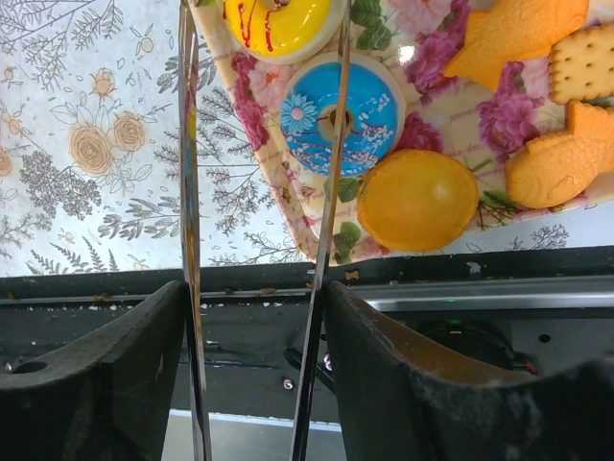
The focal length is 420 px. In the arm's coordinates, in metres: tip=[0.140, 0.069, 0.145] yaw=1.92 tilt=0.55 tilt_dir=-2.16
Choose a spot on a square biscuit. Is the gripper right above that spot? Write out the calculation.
Square biscuit: at (603, 60)
Going straight down, the gripper lands at: (329, 177)
Gap right in the picture ≈ 0.125 m
Gap up in the picture ≈ 0.072 m
Picture right, in the arm's axes = (cos(yaw), sin(yaw)) = (cos(1.92), sin(1.92)) = (-0.342, 0.940)
Picture up, in the arm's axes = (-sin(yaw), cos(yaw)) = (-0.940, -0.342)
Move = gap right · picture right + gap up · picture up = 0.125 · (-0.342, 0.940) + 0.072 · (-0.940, -0.342) = (-0.110, 0.093) m
New position = tip + move = (0.140, 0.069) + (-0.110, 0.093) = (0.030, 0.162) m
Length of the move = √((-0.110)² + 0.093²) = 0.144 m
Lined up (within 0.02 m)? 0.144 ≥ 0.02, so no
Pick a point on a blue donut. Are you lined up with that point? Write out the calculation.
Blue donut: at (375, 106)
Going straight down, the gripper lands at: (329, 177)
Gap right in the picture ≈ 0.026 m
Gap up in the picture ≈ 0.050 m
Picture right, in the arm's axes = (cos(yaw), sin(yaw)) = (cos(1.92), sin(1.92)) = (-0.342, 0.940)
Picture up, in the arm's axes = (-sin(yaw), cos(yaw)) = (-0.940, -0.342)
Move = gap right · picture right + gap up · picture up = 0.026 · (-0.342, 0.940) + 0.050 · (-0.940, -0.342) = (-0.056, 0.007) m
New position = tip + move = (0.140, 0.069) + (-0.056, 0.007) = (0.084, 0.076) m
Length of the move = √((-0.056)² + 0.007²) = 0.056 m
Lined up (within 0.02 m)? 0.056 ≥ 0.02, so no
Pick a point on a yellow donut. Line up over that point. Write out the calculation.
Yellow donut: at (284, 33)
Going straight down, the gripper lands at: (329, 177)
Gap right in the picture ≈ -0.024 m
Gap up in the picture ≈ 0.084 m
Picture right, in the arm's axes = (cos(yaw), sin(yaw)) = (cos(1.92), sin(1.92)) = (-0.342, 0.940)
Picture up, in the arm's axes = (-sin(yaw), cos(yaw)) = (-0.940, -0.342)
Move = gap right · picture right + gap up · picture up = -0.024 · (-0.342, 0.940) + 0.084 · (-0.940, -0.342) = (-0.071, -0.051) m
New position = tip + move = (0.140, 0.069) + (-0.071, -0.051) = (0.069, 0.018) m
Length of the move = √((-0.071)² + (-0.051)²) = 0.087 m
Lined up to begin with (within 0.02 m)? 0.087 ≥ 0.02, so no
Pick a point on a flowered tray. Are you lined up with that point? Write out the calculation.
Flowered tray: at (471, 124)
Going straight down, the gripper lands at: (329, 177)
Gap right in the picture ≈ 0.076 m
Gap up in the picture ≈ 0.038 m
Picture right, in the arm's axes = (cos(yaw), sin(yaw)) = (cos(1.92), sin(1.92)) = (-0.342, 0.940)
Picture up, in the arm's axes = (-sin(yaw), cos(yaw)) = (-0.940, -0.342)
Move = gap right · picture right + gap up · picture up = 0.076 · (-0.342, 0.940) + 0.038 · (-0.940, -0.342) = (-0.062, 0.058) m
New position = tip + move = (0.140, 0.069) + (-0.062, 0.058) = (0.078, 0.127) m
Length of the move = √((-0.062)² + 0.058²) = 0.085 m
Lined up (within 0.02 m)? 0.085 ≥ 0.02, so no
